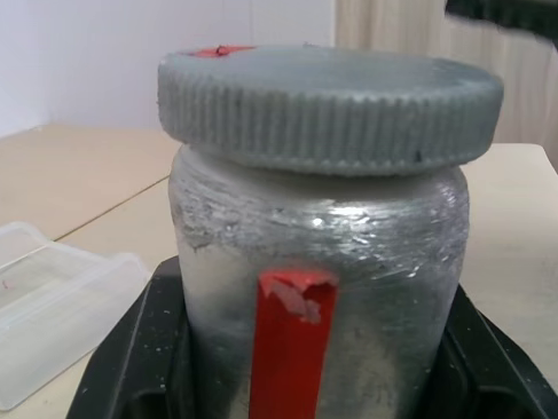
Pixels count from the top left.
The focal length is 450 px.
the jar at (x=339, y=269) depth estimate - 57 mm
pixel (x=466, y=322) distance from viewpoint - 71 mm
sensor-to-pixel (x=362, y=221) distance - 56 mm
farther from viewpoint pixel (x=358, y=200) vs pixel (x=70, y=258) - pixel (x=70, y=258)
